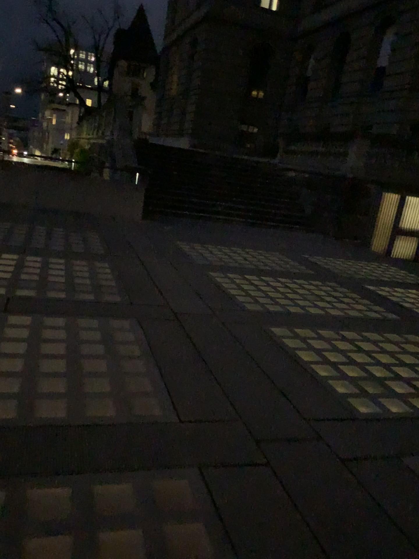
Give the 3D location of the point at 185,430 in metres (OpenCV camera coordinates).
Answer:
(-0.13, 0.87, 2.58)

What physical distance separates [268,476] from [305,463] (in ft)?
0.90

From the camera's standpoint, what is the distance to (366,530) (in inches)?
81.5

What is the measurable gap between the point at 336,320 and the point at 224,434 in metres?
2.72

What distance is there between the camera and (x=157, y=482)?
2123 millimetres

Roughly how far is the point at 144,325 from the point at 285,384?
4.36ft

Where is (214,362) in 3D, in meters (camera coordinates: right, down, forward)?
(0.04, 0.68, 3.51)

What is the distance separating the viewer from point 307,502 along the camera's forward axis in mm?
2184

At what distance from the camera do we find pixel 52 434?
7.68ft

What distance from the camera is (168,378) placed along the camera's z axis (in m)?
3.15

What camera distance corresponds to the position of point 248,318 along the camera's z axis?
15.1 feet

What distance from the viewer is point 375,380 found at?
12.1 feet

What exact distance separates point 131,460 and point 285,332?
96.5 inches

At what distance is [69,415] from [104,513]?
2.56 feet

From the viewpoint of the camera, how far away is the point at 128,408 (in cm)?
271

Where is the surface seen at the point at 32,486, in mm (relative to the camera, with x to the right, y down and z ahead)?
(-754, 914, 1979)

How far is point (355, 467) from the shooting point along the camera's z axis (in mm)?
2508
